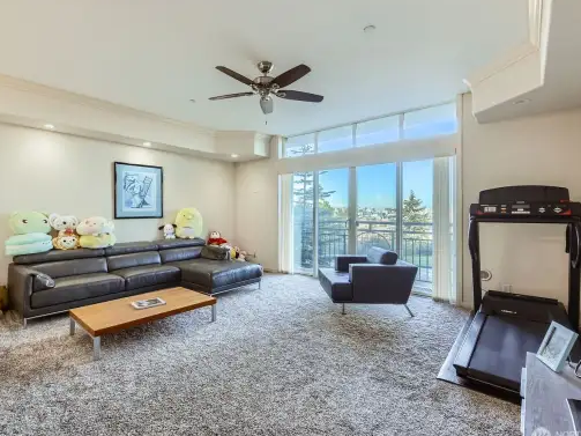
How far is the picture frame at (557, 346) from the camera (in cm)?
176.5
